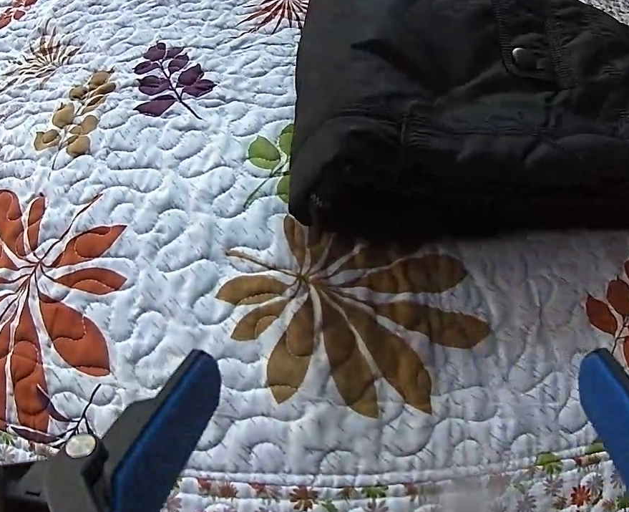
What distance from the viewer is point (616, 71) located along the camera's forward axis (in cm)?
24.6

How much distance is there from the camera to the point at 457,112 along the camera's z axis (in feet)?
0.720

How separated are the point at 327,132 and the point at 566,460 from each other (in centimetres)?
21.6

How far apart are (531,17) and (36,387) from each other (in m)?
0.397

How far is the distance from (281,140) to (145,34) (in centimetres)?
18.4

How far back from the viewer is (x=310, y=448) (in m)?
0.199

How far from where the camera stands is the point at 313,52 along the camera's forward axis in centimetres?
22.8

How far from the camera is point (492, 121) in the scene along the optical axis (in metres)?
0.216

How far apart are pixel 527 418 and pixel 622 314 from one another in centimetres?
10.4

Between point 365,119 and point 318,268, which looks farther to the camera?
point 318,268

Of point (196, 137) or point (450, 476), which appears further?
point (196, 137)

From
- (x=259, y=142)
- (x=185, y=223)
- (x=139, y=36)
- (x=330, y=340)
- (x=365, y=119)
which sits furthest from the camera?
(x=139, y=36)

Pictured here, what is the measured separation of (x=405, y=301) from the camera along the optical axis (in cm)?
24.0

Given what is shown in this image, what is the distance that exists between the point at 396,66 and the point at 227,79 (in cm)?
14.9

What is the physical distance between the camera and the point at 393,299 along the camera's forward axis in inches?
9.47

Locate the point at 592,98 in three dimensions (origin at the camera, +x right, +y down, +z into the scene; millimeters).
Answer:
(186, -108, 242)

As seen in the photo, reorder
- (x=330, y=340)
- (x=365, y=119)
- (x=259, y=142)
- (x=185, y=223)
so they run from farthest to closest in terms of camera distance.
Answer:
(x=259, y=142) > (x=185, y=223) > (x=330, y=340) > (x=365, y=119)

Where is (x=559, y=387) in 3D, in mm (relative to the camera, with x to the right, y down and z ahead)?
(136, 78, 215)

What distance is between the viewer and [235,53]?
1.100 ft

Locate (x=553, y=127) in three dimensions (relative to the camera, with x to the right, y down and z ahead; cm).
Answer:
(13.5, -7.4, 21.8)

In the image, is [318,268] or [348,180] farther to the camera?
[318,268]

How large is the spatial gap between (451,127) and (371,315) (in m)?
0.107

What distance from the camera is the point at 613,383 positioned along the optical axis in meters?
0.089
